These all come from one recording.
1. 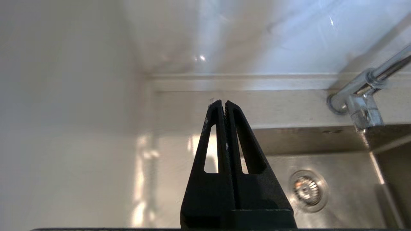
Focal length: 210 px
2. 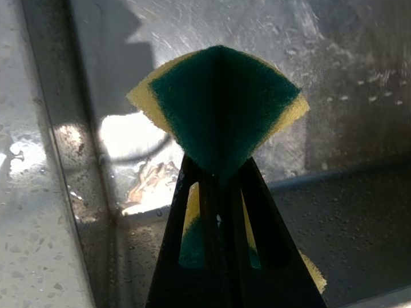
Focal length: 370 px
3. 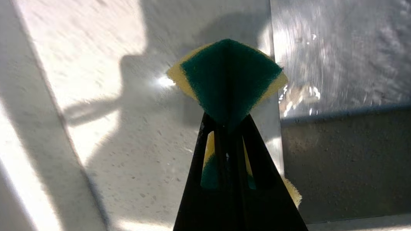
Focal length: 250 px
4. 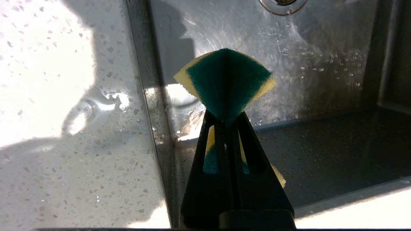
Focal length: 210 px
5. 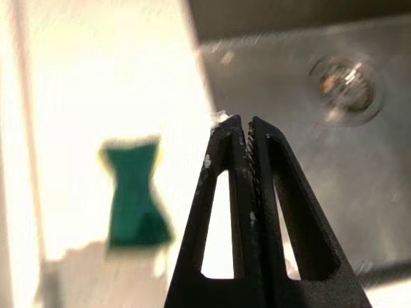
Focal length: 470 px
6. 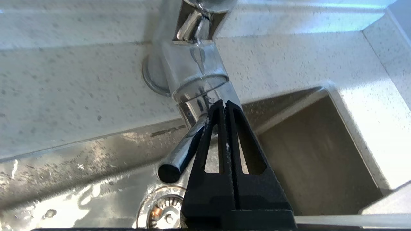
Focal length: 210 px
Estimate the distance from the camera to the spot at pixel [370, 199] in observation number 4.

The range from the camera to the spot at pixel [370, 199] in observation number 4 is 9.5 in.

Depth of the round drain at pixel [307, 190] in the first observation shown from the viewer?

The camera sees the round drain at pixel [307, 190] in the first observation shown at a depth of 24.5 in.

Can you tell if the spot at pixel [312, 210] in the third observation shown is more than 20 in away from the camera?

no

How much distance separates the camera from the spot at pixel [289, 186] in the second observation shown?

The spot at pixel [289, 186] in the second observation shown has a depth from the camera of 17.5 in.

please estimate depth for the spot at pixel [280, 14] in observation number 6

The estimated depth of the spot at pixel [280, 14] in observation number 6 from the camera is 11.7 in.

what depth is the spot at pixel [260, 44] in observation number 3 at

The range from the camera to the spot at pixel [260, 44] in observation number 3 is 6.2 in.

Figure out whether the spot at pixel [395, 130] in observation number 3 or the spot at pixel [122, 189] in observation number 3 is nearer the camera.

Of the spot at pixel [122, 189] in observation number 3 and the spot at pixel [395, 130] in observation number 3, the camera is closer to the spot at pixel [122, 189] in observation number 3.

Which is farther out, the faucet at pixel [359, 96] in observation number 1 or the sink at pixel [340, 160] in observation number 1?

Seen from the camera, of the faucet at pixel [359, 96] in observation number 1 and the sink at pixel [340, 160] in observation number 1 the further one is the sink.

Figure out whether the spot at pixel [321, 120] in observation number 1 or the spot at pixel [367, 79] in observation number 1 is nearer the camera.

Depth-wise, of the spot at pixel [367, 79] in observation number 1 and the spot at pixel [321, 120] in observation number 1, the nearer is the spot at pixel [367, 79] in observation number 1.

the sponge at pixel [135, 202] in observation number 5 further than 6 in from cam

yes

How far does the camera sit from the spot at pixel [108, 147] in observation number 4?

Along the camera's viewing axis, the spot at pixel [108, 147] in observation number 4 is 5.9 in out.

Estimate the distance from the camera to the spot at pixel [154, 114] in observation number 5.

The camera is separated from the spot at pixel [154, 114] in observation number 5 by 16.2 in.

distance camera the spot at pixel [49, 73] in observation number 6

Along the camera's viewing axis, the spot at pixel [49, 73] in observation number 6 is 8.1 in out.

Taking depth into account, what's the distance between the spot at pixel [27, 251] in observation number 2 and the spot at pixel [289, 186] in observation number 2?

The spot at pixel [27, 251] in observation number 2 and the spot at pixel [289, 186] in observation number 2 sit about 13.0 in from each other.

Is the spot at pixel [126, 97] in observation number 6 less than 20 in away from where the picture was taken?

yes

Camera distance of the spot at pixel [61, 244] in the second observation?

The spot at pixel [61, 244] in the second observation lies at roughly 6.8 in from the camera.

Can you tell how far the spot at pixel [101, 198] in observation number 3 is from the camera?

From the lens, the spot at pixel [101, 198] in observation number 3 is about 8.0 in away.

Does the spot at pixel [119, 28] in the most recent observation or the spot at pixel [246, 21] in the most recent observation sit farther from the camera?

Of the spot at pixel [119, 28] in the most recent observation and the spot at pixel [246, 21] in the most recent observation, the more remote from the camera is the spot at pixel [246, 21] in the most recent observation.

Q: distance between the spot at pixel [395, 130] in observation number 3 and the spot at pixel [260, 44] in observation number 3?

The vector from the spot at pixel [395, 130] in observation number 3 to the spot at pixel [260, 44] in observation number 3 has a length of 11.3 in.

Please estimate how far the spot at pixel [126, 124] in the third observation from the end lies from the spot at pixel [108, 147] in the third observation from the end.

A string stretched from the spot at pixel [126, 124] in the third observation from the end to the spot at pixel [108, 147] in the third observation from the end would measure 0.9 in.

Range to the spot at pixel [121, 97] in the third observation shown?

The spot at pixel [121, 97] in the third observation shown has a depth from the camera of 6.8 in.

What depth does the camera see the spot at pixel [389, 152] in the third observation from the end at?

The range from the camera to the spot at pixel [389, 152] in the third observation from the end is 12.5 in.

